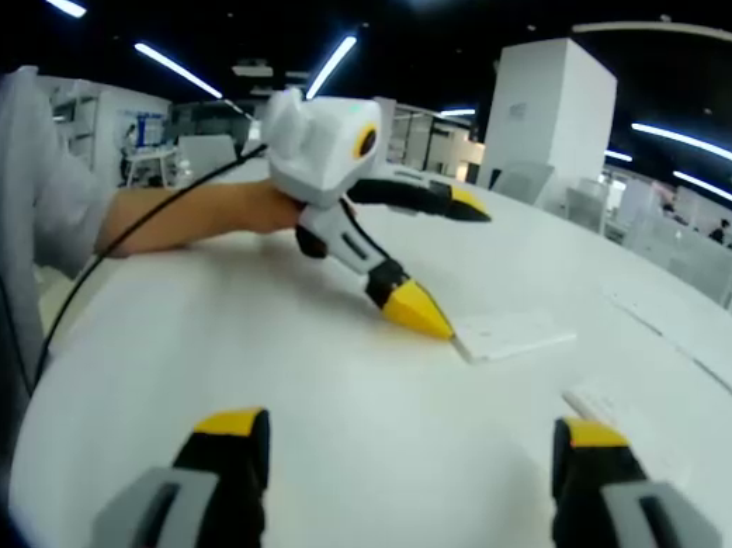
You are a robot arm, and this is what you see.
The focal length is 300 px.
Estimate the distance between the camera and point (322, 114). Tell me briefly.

0.163 metres or so.

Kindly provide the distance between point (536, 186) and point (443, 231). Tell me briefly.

About 1.005 metres.

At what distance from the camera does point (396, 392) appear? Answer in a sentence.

The depth is 0.150 metres.

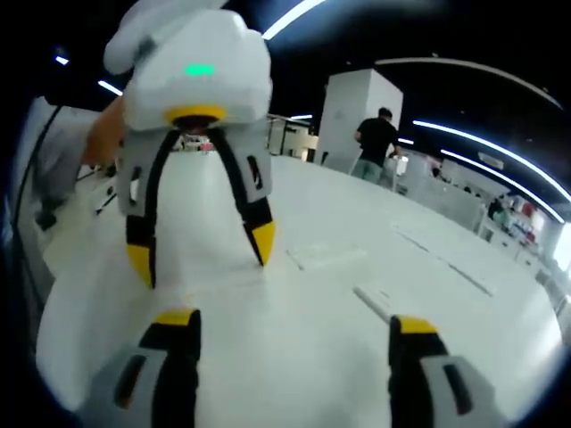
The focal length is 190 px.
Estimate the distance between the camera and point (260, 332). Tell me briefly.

0.121 metres or so.

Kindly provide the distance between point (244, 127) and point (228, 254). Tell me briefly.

About 0.139 metres.

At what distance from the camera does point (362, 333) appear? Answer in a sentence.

The depth is 0.128 metres.

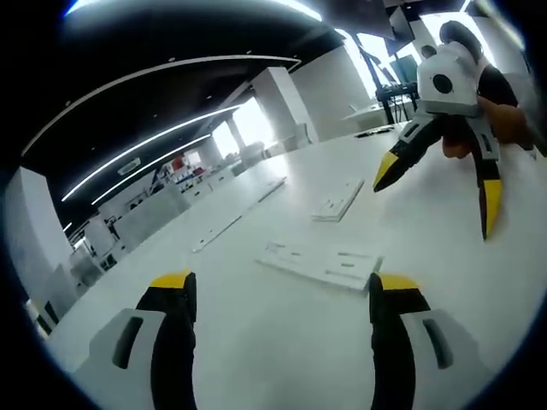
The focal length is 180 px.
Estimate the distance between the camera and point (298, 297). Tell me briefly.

0.135 metres or so.

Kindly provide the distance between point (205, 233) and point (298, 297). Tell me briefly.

About 0.306 metres.

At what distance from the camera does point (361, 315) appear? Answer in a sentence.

The depth is 0.095 metres.

